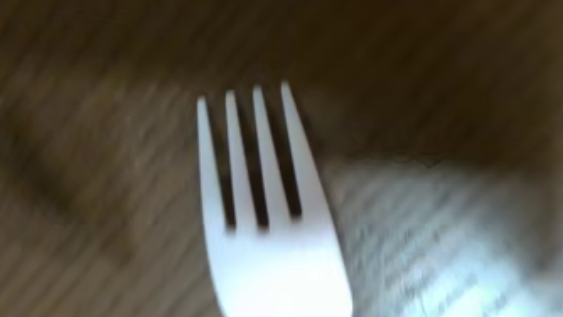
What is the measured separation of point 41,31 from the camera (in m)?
0.104

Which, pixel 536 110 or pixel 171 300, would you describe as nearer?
pixel 536 110

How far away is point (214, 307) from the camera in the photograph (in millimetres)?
118

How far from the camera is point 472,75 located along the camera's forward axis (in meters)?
0.096

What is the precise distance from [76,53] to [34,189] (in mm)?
30

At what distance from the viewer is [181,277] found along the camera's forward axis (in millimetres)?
116

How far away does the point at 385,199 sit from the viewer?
0.105 m

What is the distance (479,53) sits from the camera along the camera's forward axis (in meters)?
0.095

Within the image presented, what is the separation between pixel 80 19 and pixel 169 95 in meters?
0.020

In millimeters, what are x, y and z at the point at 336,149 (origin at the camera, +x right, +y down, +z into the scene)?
(11, -2, 104)

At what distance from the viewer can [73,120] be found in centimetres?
10.9

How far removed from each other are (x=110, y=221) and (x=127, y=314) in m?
0.022

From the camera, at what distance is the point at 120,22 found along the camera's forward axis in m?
0.102

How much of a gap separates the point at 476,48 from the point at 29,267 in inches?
3.95

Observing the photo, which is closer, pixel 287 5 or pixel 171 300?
pixel 287 5

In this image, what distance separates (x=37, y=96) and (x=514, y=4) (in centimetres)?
8.8

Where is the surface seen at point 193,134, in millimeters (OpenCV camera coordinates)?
(-16, -4, 106)

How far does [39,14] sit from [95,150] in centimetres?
2.6

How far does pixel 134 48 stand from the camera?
0.338 ft

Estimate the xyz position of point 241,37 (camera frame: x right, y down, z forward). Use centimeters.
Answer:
(-0.7, -2.1, 10.0)
